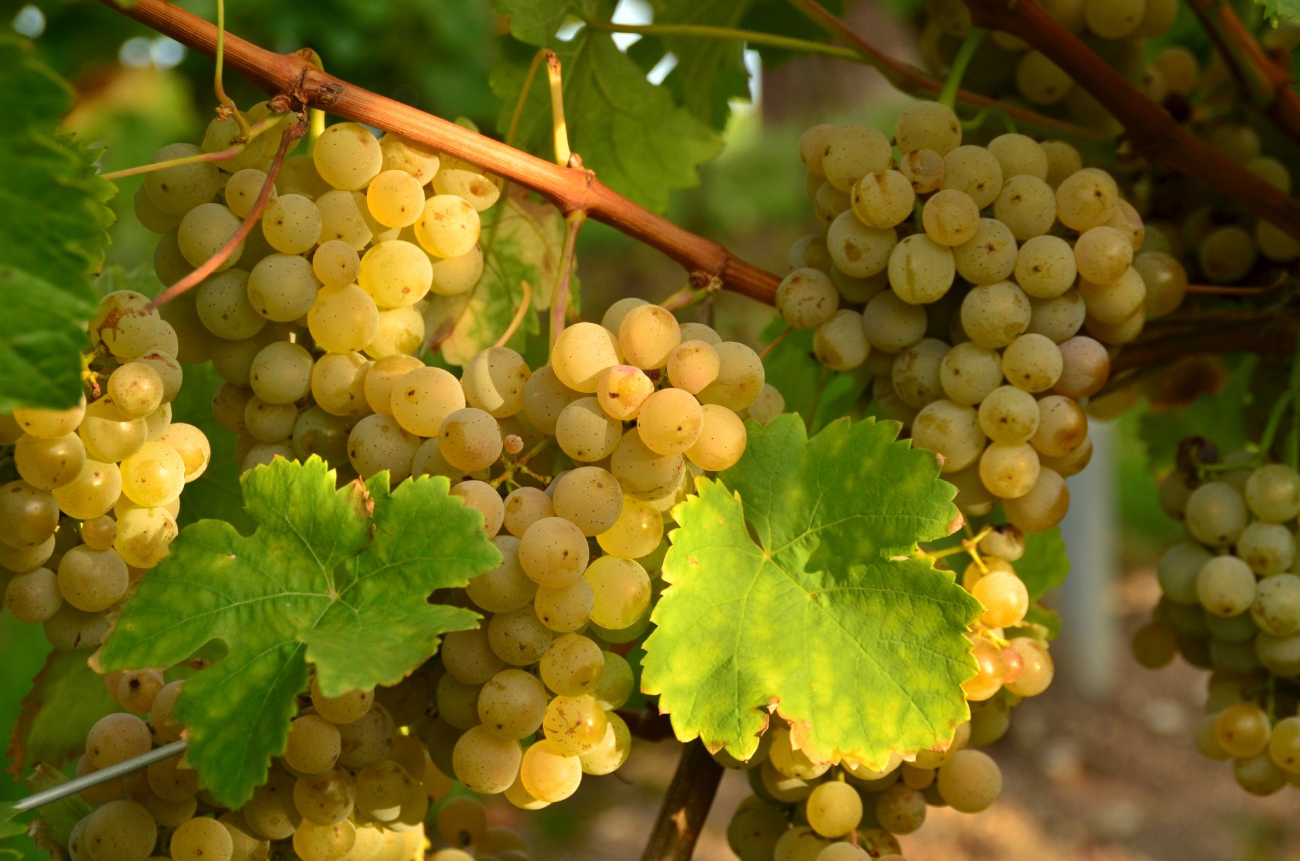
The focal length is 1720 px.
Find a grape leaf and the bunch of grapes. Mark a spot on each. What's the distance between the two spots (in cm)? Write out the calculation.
Grape leaf: pixel (299, 605), depth ≈ 37.2 cm
Bunch of grapes: pixel (975, 297), depth ≈ 41.7 cm
Gap in the image plane ≈ 17.0 cm
Depth gap = 41.7 - 37.2 = 4.5 cm
Straight-line distance = √(gap in the image plane² + depth gap²) = √(17.0² + 4.5²) = 17.6 cm
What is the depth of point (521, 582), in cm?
37.1
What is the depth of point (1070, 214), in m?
0.425
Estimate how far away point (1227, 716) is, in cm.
46.2
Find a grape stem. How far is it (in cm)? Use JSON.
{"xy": [244, 227], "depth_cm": 38.2}
